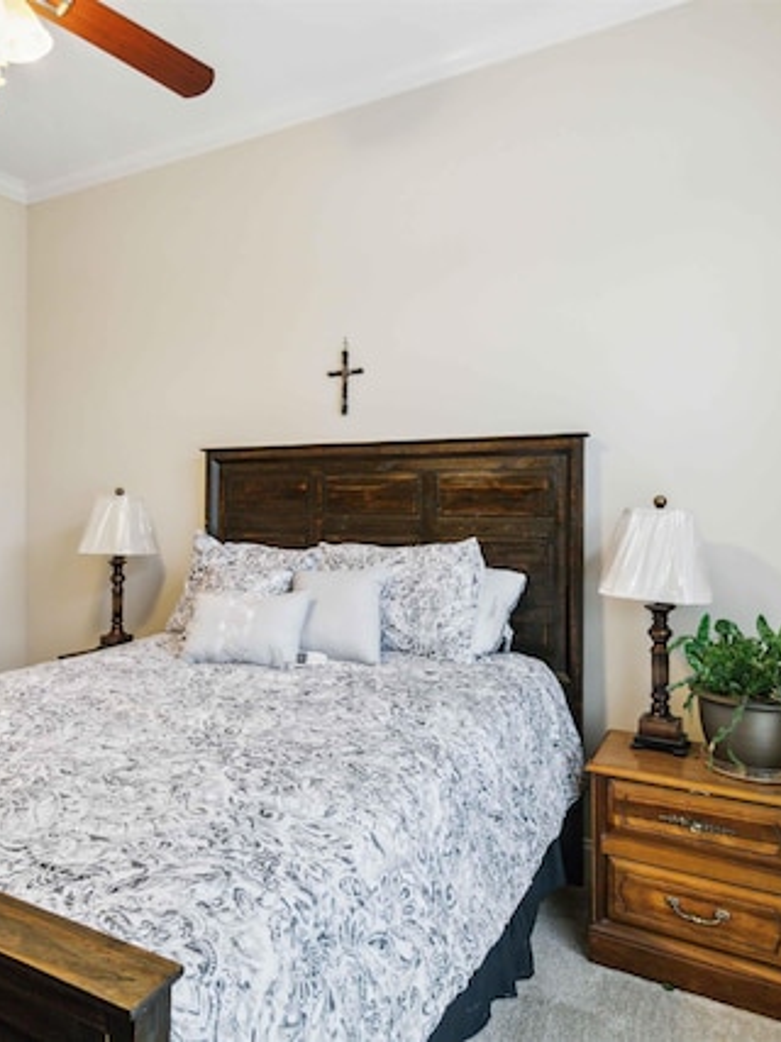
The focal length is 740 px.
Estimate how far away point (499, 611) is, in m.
2.584
